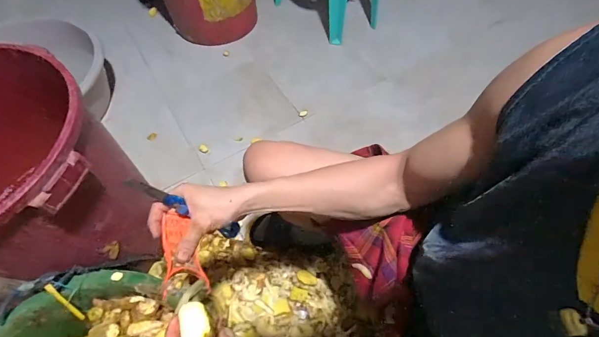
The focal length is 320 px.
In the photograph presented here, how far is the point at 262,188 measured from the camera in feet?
1.467

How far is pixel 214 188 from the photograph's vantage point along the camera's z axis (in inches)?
17.95

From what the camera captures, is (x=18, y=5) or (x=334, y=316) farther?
(x=18, y=5)

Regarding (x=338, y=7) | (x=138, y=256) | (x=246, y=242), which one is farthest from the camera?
(x=338, y=7)

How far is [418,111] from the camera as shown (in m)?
1.289

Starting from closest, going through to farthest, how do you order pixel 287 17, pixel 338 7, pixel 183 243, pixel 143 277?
pixel 183 243 < pixel 143 277 < pixel 338 7 < pixel 287 17

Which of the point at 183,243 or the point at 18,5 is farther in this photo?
the point at 18,5

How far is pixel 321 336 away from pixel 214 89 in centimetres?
100.6

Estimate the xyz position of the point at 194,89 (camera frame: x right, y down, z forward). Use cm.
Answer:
(-43.6, -32.7, 134.7)

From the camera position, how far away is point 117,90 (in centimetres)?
137.2

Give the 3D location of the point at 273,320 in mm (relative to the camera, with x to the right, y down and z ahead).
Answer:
(-61, 355, 753)

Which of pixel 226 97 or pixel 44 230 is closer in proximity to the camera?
pixel 44 230

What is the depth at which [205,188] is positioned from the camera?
0.453 metres

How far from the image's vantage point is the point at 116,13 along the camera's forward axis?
65.47 inches

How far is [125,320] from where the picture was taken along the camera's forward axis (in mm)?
666

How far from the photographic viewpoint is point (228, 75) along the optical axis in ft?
4.392

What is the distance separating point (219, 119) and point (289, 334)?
0.881 m

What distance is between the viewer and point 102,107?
131.2 centimetres

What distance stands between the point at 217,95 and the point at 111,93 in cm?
44.7

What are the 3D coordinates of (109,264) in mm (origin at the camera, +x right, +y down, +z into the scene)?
(-423, 214, 727)

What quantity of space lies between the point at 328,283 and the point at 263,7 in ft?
4.236

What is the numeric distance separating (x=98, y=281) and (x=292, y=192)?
482mm

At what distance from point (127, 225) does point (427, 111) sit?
1116 mm
